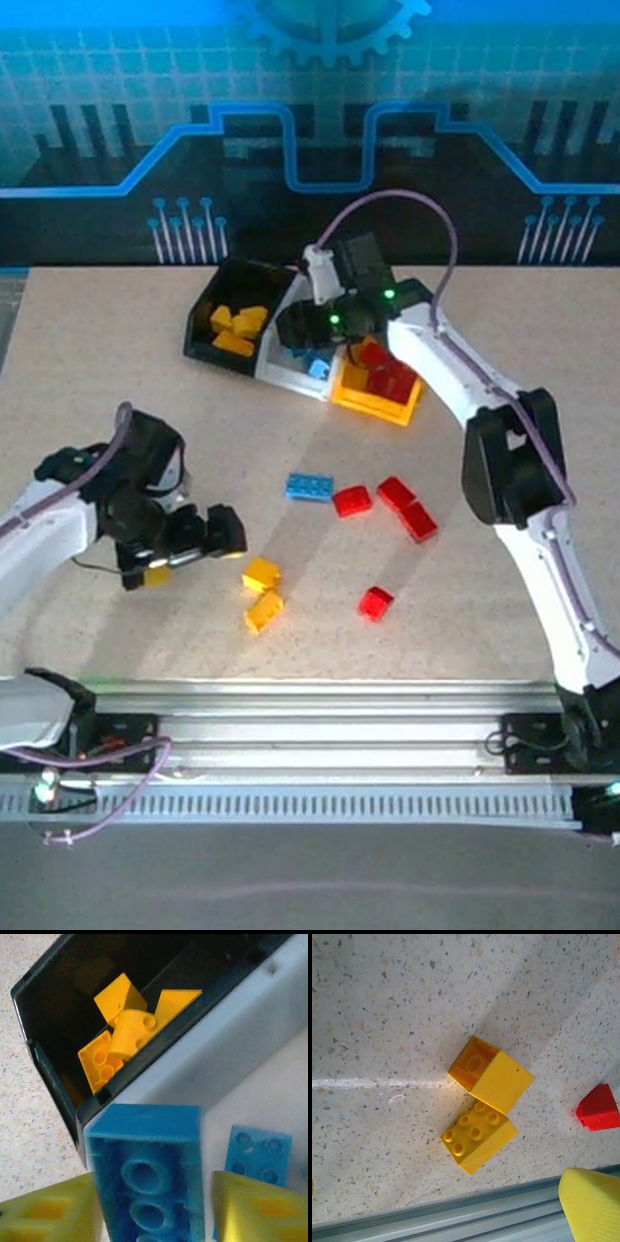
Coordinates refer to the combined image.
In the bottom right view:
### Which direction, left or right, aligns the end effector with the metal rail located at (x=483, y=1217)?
right

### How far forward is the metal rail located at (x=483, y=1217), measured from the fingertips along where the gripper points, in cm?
11.5

